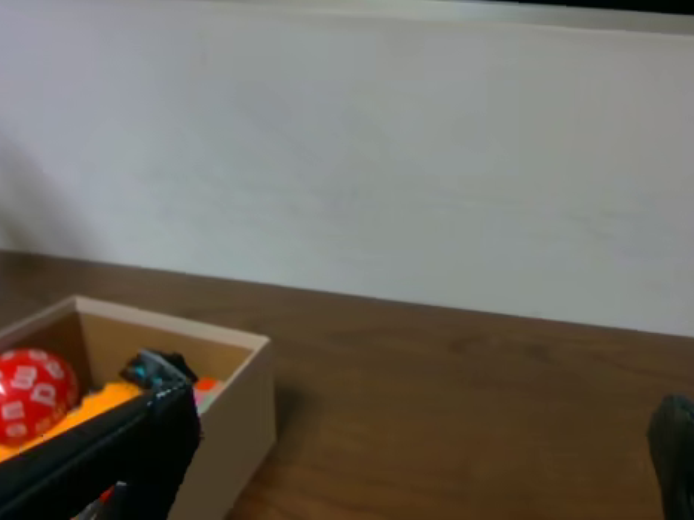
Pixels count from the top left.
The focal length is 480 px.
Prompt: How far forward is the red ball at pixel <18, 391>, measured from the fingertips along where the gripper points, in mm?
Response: 170

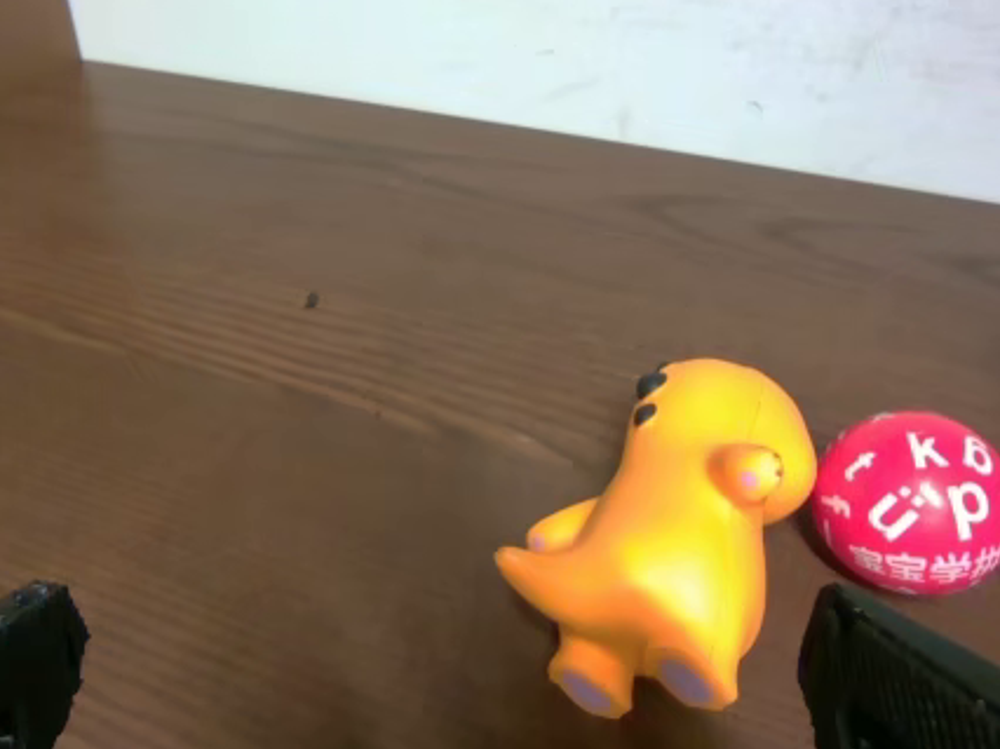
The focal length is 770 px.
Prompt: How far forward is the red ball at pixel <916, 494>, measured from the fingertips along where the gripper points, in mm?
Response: 130

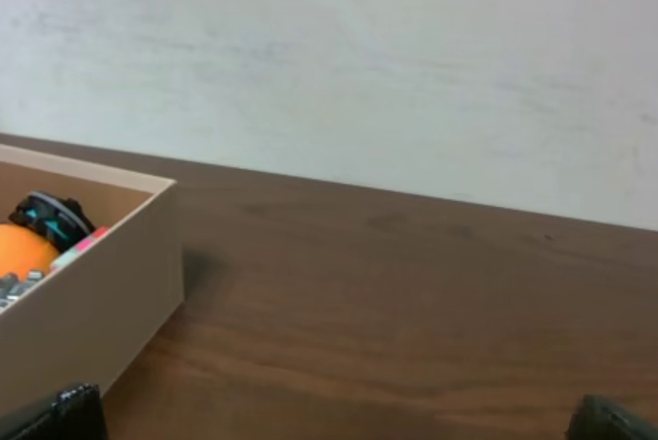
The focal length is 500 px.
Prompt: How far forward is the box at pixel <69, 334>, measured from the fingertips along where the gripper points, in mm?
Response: 142

